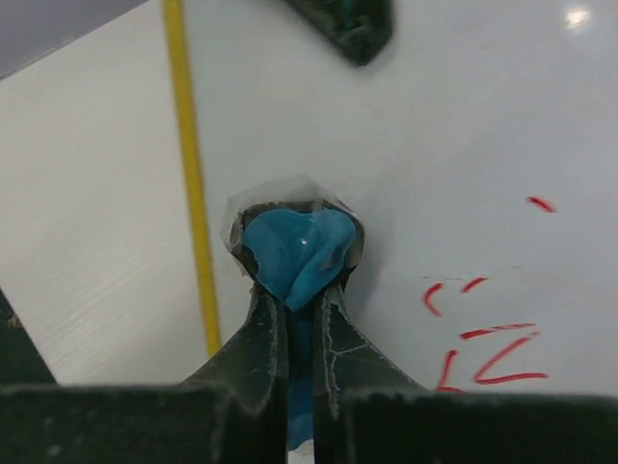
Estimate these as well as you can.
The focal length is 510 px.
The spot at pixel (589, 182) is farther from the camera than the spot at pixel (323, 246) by twenty centimetres.
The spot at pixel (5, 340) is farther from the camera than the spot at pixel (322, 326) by twenty centimetres.
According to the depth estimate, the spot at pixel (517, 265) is thirty centimetres from the camera.
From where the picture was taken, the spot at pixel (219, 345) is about twenty-nine centimetres away.
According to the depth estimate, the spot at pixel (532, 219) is thirty-two centimetres from the camera.
